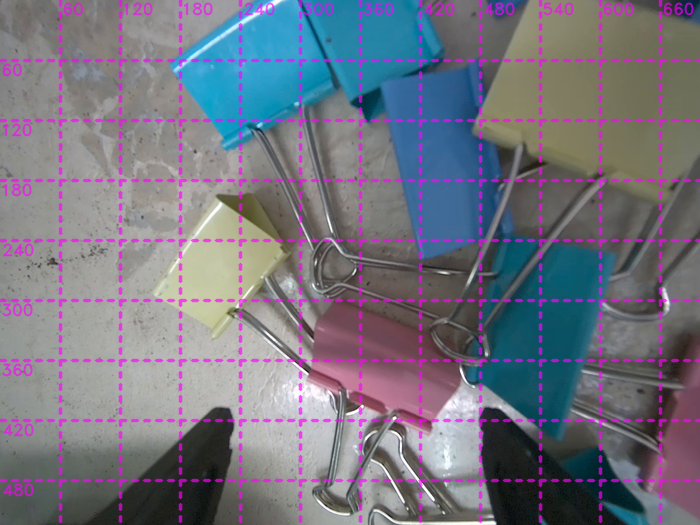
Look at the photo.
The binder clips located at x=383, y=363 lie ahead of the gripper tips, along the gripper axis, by 1.9 cm.
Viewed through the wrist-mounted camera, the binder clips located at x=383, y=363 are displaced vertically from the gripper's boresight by 0.8 cm up.
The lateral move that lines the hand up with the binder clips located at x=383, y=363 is 1.0 cm to the right.
